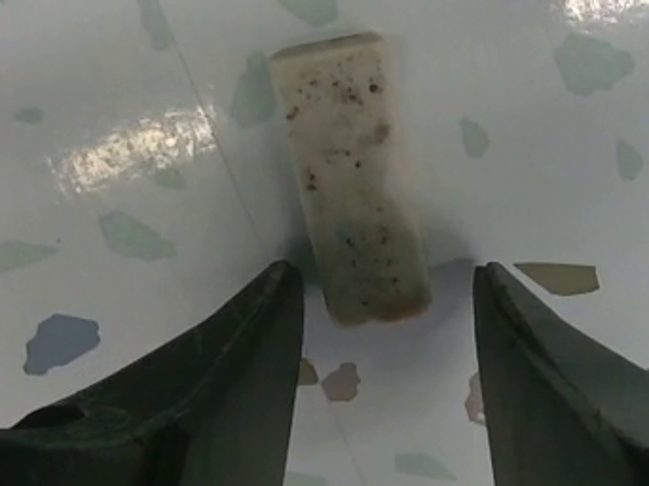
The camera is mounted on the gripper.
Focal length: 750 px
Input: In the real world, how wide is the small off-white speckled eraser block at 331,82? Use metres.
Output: 0.019
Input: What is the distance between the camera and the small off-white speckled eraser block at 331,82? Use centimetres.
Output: 12.8
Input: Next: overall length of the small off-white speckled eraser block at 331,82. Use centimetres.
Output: 5.4
